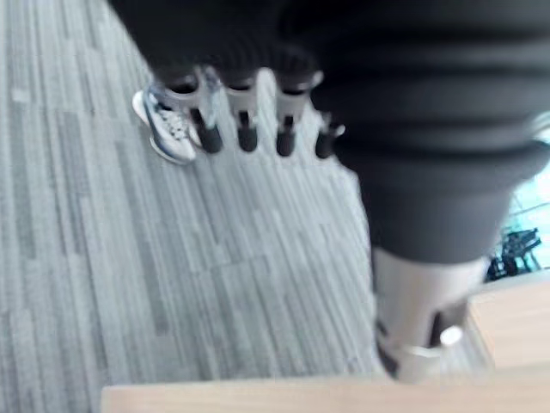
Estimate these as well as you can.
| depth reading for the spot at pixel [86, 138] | 62.4 cm |
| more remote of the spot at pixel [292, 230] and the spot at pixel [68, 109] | the spot at pixel [292, 230] |
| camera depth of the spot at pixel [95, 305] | 51.1 cm |
